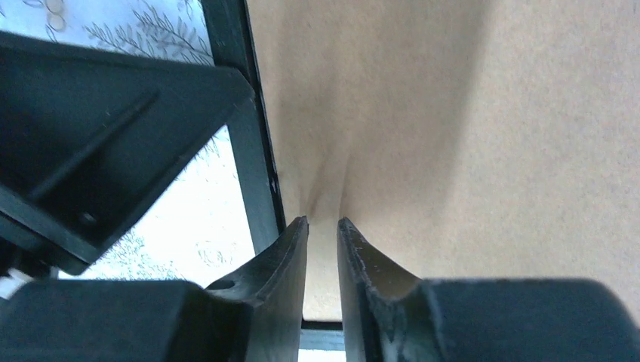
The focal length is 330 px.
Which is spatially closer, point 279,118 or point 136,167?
point 136,167

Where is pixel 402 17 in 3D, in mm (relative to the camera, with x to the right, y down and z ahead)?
(30, -62, 121)

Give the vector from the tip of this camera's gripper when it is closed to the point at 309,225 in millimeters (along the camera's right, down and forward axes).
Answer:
(-6, 1, 10)

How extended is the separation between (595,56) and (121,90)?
16.2 cm

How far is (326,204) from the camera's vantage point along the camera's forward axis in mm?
156

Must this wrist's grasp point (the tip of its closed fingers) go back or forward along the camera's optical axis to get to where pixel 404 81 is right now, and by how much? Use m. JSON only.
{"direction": "back", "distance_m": 0.020}

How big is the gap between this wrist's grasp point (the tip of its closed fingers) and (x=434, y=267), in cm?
6.0

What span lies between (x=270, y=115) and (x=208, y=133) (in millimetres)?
32

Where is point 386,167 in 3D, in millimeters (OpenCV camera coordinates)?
(28, -8, 144)

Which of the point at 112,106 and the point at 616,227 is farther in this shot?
the point at 616,227

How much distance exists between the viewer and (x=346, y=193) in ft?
0.499

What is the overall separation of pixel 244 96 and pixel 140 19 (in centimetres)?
6.9

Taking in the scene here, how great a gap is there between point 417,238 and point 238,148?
0.094 metres

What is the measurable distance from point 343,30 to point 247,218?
4.02 inches

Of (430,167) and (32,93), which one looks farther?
(430,167)

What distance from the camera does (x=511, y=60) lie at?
4.71 inches

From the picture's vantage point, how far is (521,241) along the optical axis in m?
0.145

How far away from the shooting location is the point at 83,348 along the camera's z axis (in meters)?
0.029

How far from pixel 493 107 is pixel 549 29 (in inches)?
1.22

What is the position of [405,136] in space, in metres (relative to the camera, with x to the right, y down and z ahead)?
(0.035, -0.020, 0.137)

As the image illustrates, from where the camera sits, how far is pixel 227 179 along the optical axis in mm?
168

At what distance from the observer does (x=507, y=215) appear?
0.142 m

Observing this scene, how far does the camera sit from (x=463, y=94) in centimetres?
12.7

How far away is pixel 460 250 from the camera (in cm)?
15.3

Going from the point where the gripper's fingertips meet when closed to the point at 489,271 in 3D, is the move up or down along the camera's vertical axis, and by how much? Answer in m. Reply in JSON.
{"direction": "down", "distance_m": 0.023}
